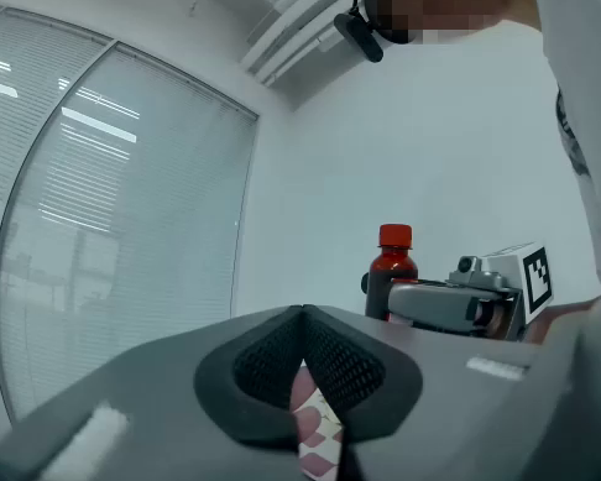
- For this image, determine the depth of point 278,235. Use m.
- 1.306m
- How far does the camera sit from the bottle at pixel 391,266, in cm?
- 16.6cm
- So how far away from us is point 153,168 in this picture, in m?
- 0.772m
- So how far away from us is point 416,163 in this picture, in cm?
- 72.8cm
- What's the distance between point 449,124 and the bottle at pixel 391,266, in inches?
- 37.0in
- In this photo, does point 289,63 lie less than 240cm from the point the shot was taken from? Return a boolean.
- true
